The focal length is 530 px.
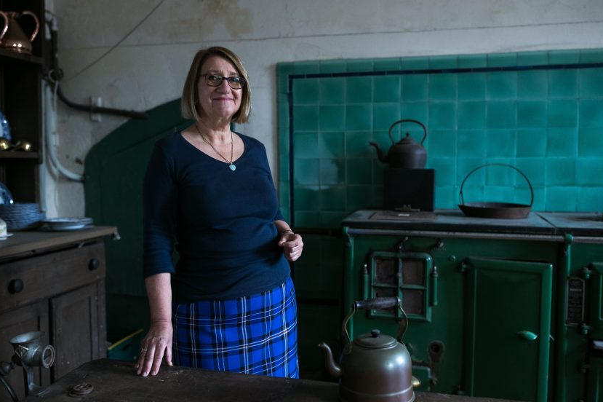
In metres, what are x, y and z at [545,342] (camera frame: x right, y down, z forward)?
(1.00, 0.58, 2.16)

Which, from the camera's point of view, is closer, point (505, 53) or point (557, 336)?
point (557, 336)

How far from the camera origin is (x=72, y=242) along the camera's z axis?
94.2 inches

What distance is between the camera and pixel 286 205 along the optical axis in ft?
9.93

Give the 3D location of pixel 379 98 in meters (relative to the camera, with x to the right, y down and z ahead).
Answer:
(0.42, -0.55, 2.85)

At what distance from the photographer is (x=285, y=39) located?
2956 mm

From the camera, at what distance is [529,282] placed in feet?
7.08

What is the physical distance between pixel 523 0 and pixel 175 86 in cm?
196

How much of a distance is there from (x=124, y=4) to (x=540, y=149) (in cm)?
253

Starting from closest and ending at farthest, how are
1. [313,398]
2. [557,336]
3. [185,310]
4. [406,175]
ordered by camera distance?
[313,398] → [185,310] → [557,336] → [406,175]

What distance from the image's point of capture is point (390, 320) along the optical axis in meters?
2.37

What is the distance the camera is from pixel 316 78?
9.56 feet

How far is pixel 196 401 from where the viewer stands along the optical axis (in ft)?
3.58

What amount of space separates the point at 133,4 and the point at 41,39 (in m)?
0.63

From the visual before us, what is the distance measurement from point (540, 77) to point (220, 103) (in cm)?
185

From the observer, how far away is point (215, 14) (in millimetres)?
3047

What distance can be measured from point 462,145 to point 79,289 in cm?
203

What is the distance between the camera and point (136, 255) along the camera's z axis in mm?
3264

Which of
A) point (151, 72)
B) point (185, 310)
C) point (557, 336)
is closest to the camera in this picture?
point (185, 310)

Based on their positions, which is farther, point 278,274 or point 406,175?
point 406,175

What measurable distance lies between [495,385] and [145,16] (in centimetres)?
275

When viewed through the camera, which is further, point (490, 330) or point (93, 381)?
point (490, 330)

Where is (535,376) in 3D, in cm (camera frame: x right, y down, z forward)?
(97, 73, 218)
